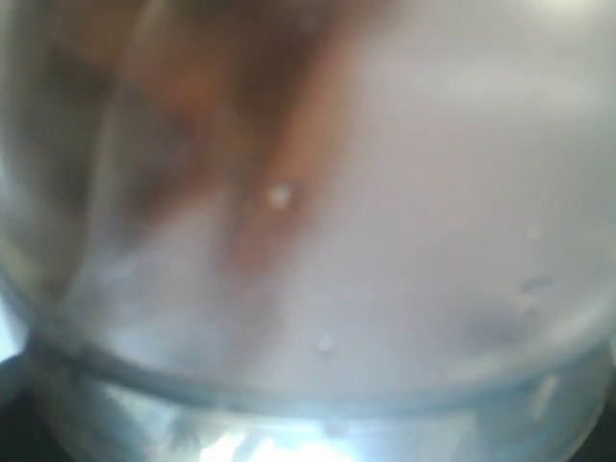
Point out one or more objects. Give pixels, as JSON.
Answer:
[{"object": "bottle wall", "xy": [308, 242]}]

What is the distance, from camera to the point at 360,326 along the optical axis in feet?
0.41
